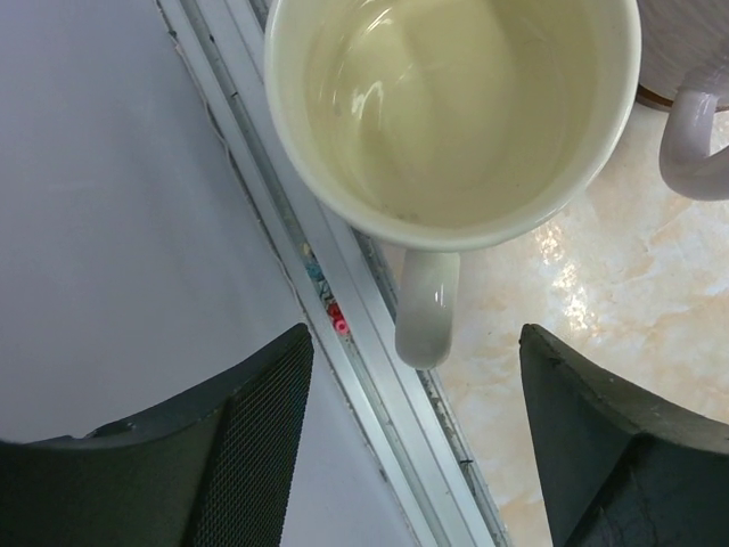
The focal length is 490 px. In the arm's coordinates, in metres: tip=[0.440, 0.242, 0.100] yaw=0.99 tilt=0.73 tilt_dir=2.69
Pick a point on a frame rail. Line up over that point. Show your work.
Frame rail: at (357, 341)
Going straight down, the gripper lands at: (416, 337)
Gap right in the image ≈ -0.046 m
Gap up in the image ≈ -0.037 m
Image right, in the arm's axes = (cos(yaw), sin(yaw)) = (cos(0.99), sin(0.99)) = (0.549, 0.836)
Image up, in the arm's axes = (-sin(yaw), cos(yaw)) = (-0.836, 0.549)
Move = gap right * image right + gap up * image up = -0.046 * (0.549, 0.836) + (-0.037) * (-0.836, 0.549) = (0.006, -0.059) m
Goal = tip + move = (0.440, 0.242) + (0.006, -0.059) = (0.446, 0.183) m
Distance to move = sqrt(0.006^2 + (-0.059)^2) = 0.059 m
Lined up to begin with (within 0.02 m)? 0.059 >= 0.02, so no
